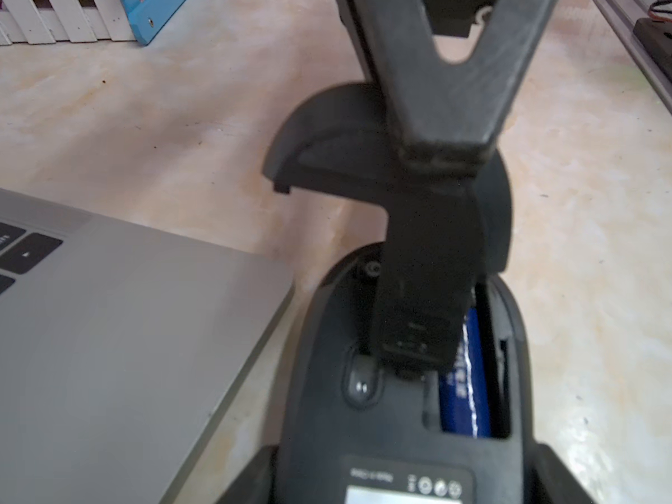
Checking the spot at pixel (209, 86) against the spot at pixel (514, 342), the farther from the camera turns out to be the spot at pixel (209, 86).
Of the curved black mouse cover @ (338, 138) and the spot at pixel (9, 318), the one sitting further away is the spot at pixel (9, 318).
From the viewpoint of this photo, the spot at pixel (406, 493) is 7.1 centimetres away.
Seen from the camera, the spot at pixel (341, 434) lies at a depth of 7.9 centimetres.
